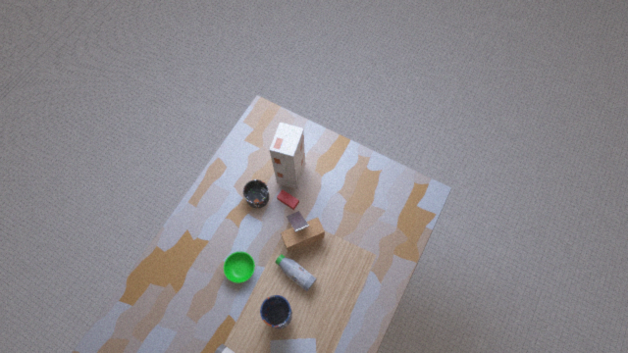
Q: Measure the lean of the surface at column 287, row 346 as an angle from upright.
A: 90 degrees
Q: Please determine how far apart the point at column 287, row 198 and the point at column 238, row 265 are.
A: 23 centimeters
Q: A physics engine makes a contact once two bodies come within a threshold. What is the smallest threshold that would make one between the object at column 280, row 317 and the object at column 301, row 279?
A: 6 centimeters
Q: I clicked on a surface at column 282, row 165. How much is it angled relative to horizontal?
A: 90 degrees
